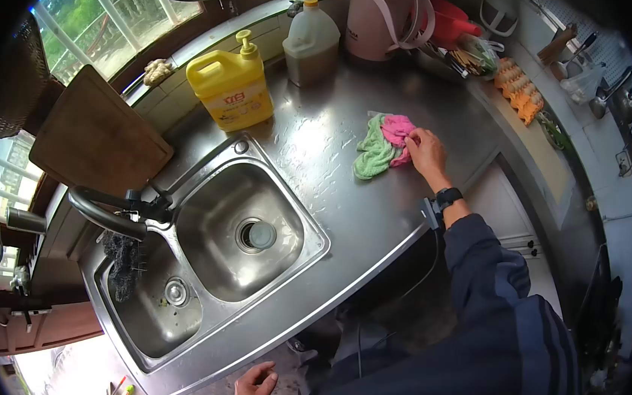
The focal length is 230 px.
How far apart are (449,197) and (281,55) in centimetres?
55.3

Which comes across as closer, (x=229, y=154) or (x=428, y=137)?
(x=428, y=137)

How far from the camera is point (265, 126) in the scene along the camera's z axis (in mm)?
562

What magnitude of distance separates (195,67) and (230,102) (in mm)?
112

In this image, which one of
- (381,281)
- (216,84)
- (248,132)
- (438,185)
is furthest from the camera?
(381,281)

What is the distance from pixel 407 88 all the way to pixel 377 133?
0.37 meters

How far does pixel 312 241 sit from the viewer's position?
520 millimetres

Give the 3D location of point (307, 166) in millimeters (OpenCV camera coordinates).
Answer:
(-19, -71, 531)

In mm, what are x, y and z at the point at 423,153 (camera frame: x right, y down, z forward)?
(225, -97, 445)

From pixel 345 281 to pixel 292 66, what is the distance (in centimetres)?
54.1

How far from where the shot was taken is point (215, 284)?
0.57m

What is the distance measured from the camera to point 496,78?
0.61 meters

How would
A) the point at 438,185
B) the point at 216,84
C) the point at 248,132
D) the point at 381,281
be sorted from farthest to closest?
the point at 381,281 → the point at 248,132 → the point at 438,185 → the point at 216,84

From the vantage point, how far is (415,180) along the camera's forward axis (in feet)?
1.85

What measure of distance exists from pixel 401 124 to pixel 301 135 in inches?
9.68

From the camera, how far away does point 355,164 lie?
0.52m

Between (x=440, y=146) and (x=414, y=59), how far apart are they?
403 millimetres

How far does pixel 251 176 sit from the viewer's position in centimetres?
63.4

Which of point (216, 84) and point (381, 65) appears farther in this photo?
point (381, 65)

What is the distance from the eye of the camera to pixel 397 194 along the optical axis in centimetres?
55.3

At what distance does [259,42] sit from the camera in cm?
49.0

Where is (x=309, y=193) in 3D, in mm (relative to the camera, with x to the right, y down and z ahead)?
(-15, -9, 514)
